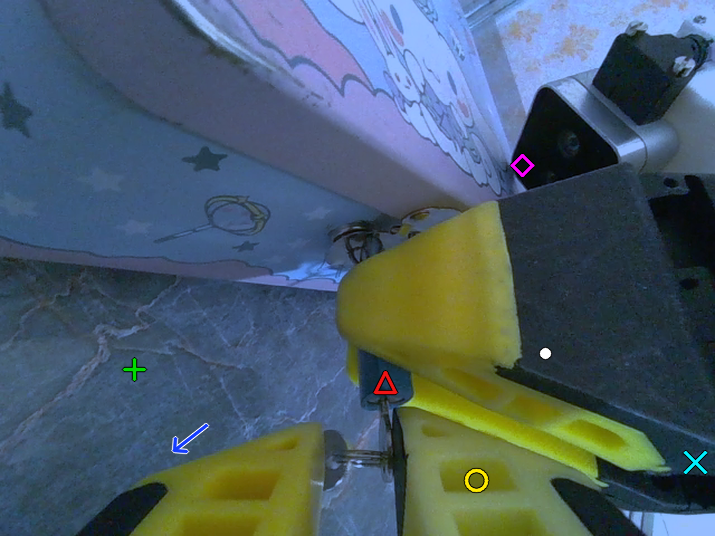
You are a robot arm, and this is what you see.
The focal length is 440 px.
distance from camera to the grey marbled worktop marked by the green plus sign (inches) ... 4.7
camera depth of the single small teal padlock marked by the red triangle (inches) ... 3.7
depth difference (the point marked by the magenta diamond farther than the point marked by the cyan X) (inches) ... 3.9
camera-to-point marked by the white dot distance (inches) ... 2.9
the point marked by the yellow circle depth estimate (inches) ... 2.6
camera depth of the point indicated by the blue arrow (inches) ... 4.8
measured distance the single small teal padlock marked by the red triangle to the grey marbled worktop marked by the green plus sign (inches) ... 2.8
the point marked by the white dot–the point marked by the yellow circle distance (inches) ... 0.9
